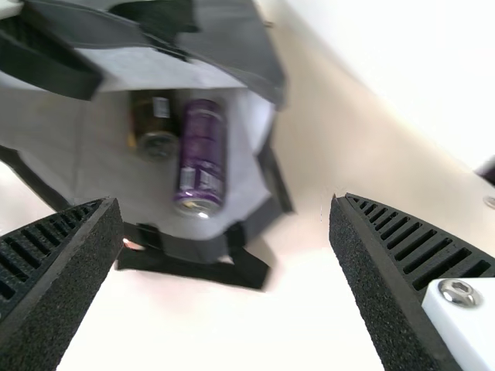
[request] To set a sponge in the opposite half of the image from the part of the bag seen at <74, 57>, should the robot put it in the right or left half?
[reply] Right.
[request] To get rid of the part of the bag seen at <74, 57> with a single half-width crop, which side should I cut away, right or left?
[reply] Left.
